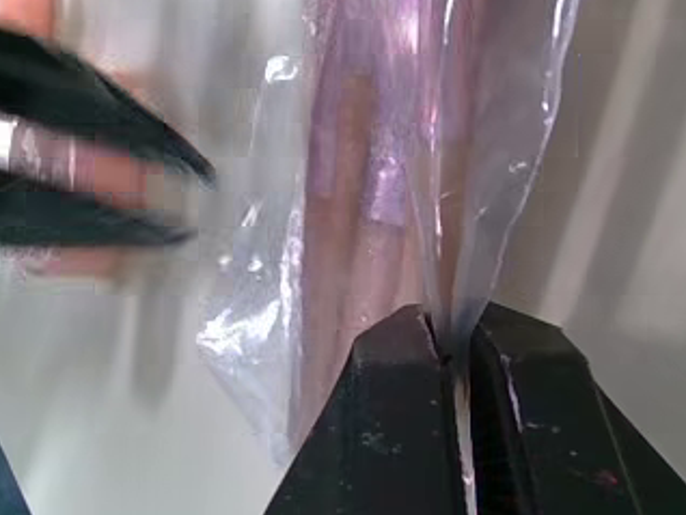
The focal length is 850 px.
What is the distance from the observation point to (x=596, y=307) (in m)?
0.096

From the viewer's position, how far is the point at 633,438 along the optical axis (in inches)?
2.97

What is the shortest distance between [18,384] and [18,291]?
0.031m

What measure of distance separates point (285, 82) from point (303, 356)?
51mm

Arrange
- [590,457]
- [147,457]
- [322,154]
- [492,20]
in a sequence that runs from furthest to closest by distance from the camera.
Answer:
1. [147,457]
2. [322,154]
3. [492,20]
4. [590,457]

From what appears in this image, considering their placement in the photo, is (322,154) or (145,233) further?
(145,233)

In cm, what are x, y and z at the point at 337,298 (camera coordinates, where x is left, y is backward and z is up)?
(0.1, -12.5, -0.6)

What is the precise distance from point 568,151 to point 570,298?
0.017 metres

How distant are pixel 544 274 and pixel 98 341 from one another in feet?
0.517

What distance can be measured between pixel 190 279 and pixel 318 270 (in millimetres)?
57

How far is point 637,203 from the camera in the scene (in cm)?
9.2

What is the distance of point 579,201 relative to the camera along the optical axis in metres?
0.096

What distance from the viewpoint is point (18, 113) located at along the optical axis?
0.548 feet

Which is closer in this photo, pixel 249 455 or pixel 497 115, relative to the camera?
pixel 497 115

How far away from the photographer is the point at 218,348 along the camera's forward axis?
0.540 ft

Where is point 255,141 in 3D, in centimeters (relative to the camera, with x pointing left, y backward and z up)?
(1.6, -16.1, 2.2)

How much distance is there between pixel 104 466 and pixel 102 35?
0.115m

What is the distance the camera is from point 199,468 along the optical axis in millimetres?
177

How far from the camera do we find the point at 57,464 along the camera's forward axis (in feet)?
0.836

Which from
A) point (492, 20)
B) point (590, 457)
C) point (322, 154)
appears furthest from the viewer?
point (322, 154)

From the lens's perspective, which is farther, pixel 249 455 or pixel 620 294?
pixel 249 455

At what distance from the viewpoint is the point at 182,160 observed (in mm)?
172

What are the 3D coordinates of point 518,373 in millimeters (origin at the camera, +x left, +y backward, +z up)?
(-17, -81, -11)
